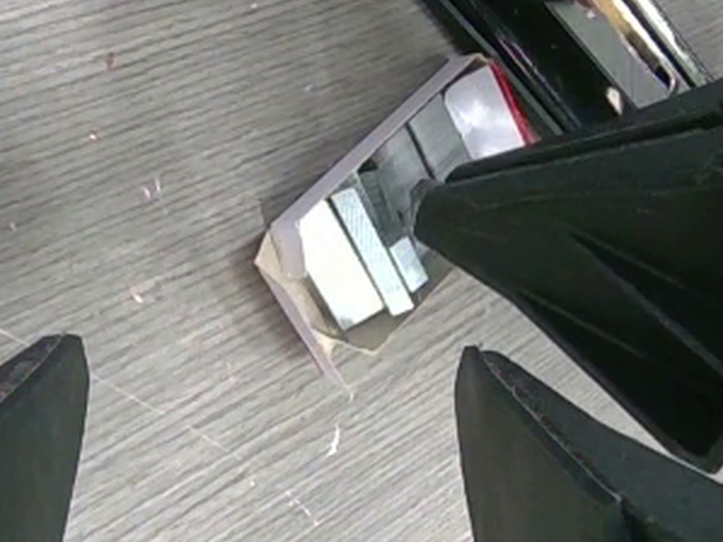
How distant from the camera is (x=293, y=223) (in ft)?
0.695

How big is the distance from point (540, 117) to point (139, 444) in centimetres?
13.8

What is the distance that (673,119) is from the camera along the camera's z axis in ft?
0.600

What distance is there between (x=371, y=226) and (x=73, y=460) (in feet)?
0.328

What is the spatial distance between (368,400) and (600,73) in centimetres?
10.9

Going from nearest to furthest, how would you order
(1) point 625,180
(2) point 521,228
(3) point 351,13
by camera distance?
(1) point 625,180
(2) point 521,228
(3) point 351,13

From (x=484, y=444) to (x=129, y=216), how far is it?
9.7 centimetres

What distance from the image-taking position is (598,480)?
0.092m

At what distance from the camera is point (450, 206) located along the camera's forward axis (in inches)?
8.05

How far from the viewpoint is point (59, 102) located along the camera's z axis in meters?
0.178

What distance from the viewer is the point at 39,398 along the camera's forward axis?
0.384ft

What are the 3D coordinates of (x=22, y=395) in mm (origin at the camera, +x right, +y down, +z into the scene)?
(-41, 15, 112)

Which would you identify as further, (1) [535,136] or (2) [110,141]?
(1) [535,136]

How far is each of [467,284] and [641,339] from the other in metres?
0.075

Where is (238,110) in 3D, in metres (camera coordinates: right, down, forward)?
(-0.027, -0.035, 0.205)

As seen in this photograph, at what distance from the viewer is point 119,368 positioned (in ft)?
0.652

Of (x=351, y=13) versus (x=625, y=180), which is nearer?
(x=625, y=180)

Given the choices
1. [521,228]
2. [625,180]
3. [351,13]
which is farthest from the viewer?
[351,13]

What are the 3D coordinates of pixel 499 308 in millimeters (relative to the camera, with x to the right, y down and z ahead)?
(39, 11, 274)

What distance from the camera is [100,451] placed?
200 millimetres

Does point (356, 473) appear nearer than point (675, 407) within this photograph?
No

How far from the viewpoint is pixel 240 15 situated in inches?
7.89
